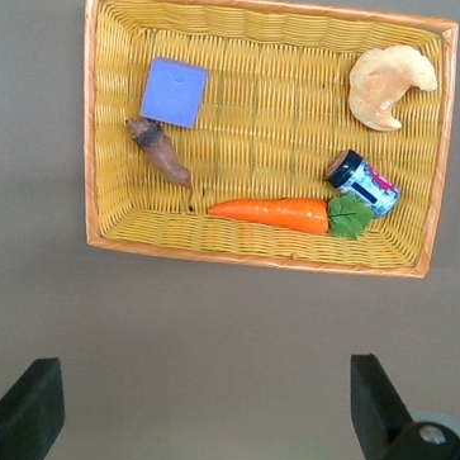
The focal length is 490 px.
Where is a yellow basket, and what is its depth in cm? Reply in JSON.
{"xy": [93, 132], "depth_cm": 52.8}
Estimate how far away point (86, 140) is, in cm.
52.8
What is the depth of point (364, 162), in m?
0.56
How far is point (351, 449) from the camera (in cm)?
66.7
